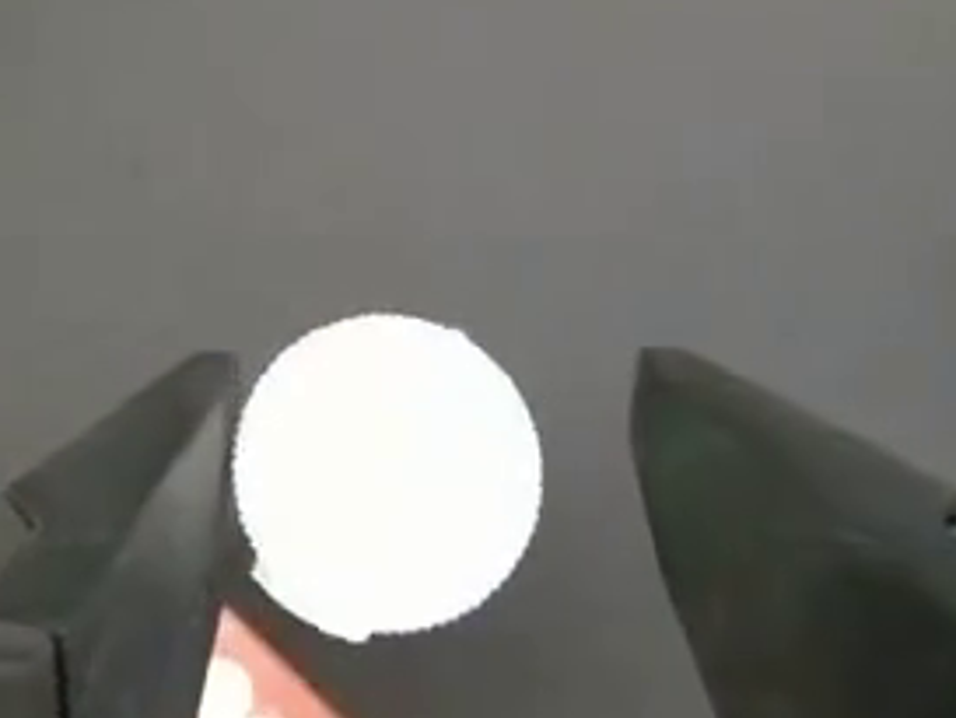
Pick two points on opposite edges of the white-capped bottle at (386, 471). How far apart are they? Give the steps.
Real size ~ 2.6 cm
Edge pixels: (386, 316), (386, 635)
Size in pixels = 635 - 316 = 319 px
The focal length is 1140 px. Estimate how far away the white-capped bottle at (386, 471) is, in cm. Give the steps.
Depth = focal length * real size / size in pixels = 1140 * 2.6 / 319 = 9.3 cm
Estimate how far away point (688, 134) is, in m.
0.173
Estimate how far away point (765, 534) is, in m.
0.080
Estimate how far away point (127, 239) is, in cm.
16.5
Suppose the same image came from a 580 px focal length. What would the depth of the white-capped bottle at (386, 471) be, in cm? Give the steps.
Depth = focal length * real size / size in pixels = 580 * 2.6 / 319 = 4.7 cm
